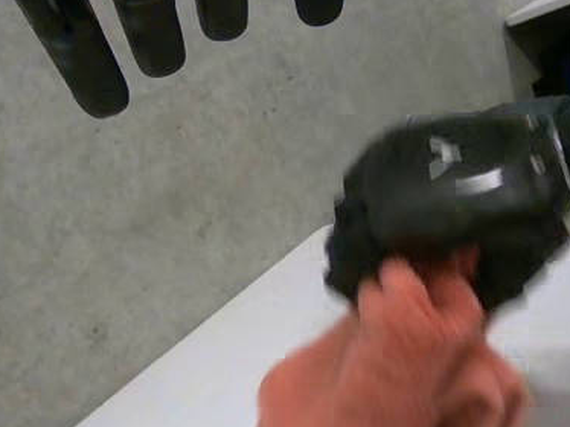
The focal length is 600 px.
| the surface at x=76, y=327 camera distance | 708 mm |
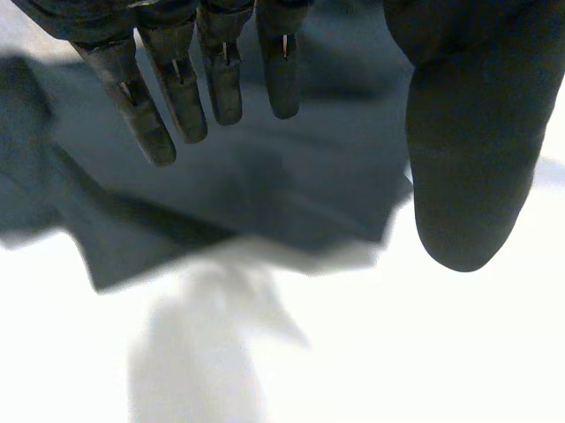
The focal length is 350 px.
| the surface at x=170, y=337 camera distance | 361 mm |
